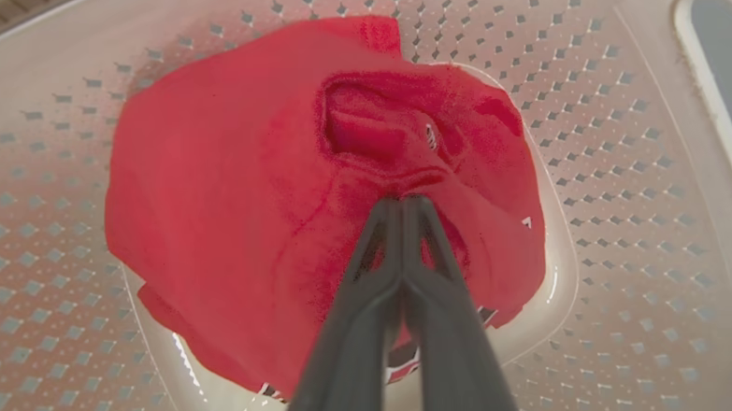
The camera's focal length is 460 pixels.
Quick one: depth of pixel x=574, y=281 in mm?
280 millimetres
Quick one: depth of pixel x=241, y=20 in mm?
187 millimetres
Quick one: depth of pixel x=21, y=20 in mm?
148 millimetres
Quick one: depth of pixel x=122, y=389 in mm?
226 millimetres
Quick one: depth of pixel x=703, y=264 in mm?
194 millimetres
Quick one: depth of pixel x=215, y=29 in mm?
186 millimetres
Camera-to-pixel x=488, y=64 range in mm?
269 millimetres
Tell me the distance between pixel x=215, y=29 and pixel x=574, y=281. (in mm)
240 millimetres
